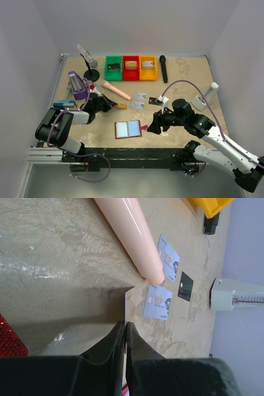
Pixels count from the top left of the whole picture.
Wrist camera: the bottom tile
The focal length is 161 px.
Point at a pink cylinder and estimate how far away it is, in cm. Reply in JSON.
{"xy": [132, 231], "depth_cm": 15.1}
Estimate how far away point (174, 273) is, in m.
0.306
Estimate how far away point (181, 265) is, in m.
0.325
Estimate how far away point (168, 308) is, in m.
0.302
